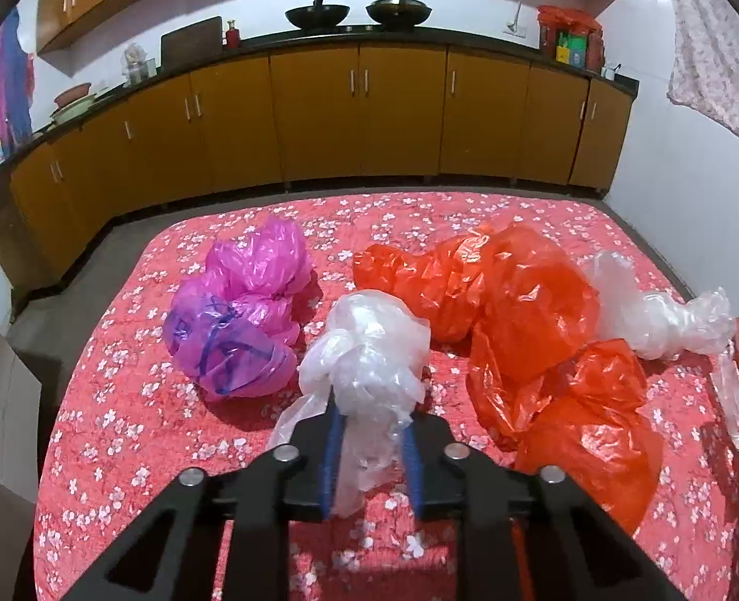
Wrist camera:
Tell me the distance from the viewpoint to the pink bag located at [251, 308]. Use cm. Number only.

13.9

the crumpled white plastic bag located at [369, 349] further than 20 centimeters from cam

no

what's the real distance the pink bag located at [251, 308] to the crumpled white plastic bag located at [369, 349]
Use cm. Number only.

6.4

what depth is the table located at [118, 441] at
Use cm. Number only.

12.5

Based on this photo, what's the distance between the table located at [118, 441] and the spot at pixel [208, 136] in cm? Number only.

150.7

